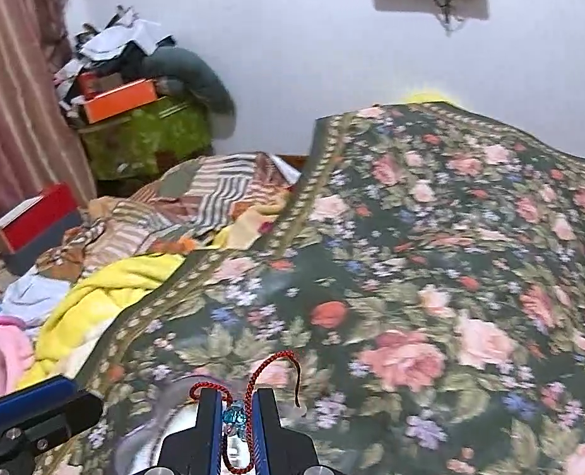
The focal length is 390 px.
The range from the camera to the point at <305, 315> is 33.3 cm.
The depth at the point at <382, 226> is 57.8 cm.
From the lens, the point at <363, 158> is about 65.2 cm away.
Measured from the camera, the point at <447, 343> is 28.3 cm away.
Measured from the camera, the point at <276, 58> is 152.3 cm away.
The estimated depth of the point at <60, 381> from the camera is 15.8 cm.
